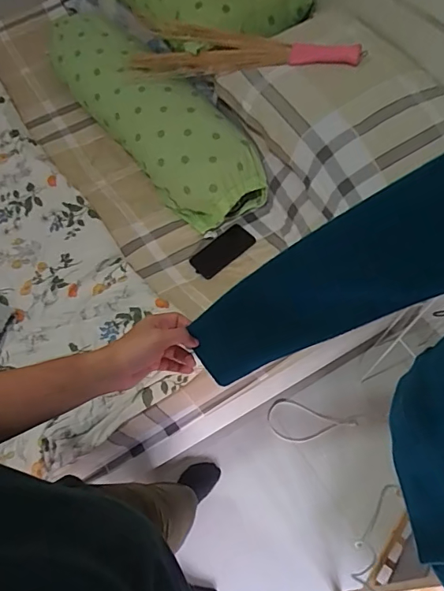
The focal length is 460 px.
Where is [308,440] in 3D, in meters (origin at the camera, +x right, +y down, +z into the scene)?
(0.279, 0.468, 1.440)

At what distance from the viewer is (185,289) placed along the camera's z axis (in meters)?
1.094

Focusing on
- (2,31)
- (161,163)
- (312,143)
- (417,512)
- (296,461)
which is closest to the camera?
(417,512)

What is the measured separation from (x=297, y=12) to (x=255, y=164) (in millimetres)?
453

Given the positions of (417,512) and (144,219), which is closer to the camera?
(417,512)

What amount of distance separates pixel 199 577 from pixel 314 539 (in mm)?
357

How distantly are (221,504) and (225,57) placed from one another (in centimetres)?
127.5

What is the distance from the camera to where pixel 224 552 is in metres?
1.334

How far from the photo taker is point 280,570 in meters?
1.288

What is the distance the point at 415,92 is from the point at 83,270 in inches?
33.19

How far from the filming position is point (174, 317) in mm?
635

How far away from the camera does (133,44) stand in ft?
4.430

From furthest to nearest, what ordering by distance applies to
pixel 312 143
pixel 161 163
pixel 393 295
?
pixel 161 163
pixel 312 143
pixel 393 295

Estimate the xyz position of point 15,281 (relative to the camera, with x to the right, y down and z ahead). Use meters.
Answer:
(-0.490, -0.030, 1.074)

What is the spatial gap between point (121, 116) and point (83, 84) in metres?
0.206

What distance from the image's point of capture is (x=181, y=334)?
0.597m

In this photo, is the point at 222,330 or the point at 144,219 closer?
the point at 222,330

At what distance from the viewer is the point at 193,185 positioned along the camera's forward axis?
1.153 metres

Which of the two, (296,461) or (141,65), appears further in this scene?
(296,461)

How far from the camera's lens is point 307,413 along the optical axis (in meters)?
1.501

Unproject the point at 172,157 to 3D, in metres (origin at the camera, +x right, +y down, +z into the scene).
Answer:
(-0.126, -0.343, 1.178)

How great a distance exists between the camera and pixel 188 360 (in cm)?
64.0

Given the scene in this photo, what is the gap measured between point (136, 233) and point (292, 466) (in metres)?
0.864
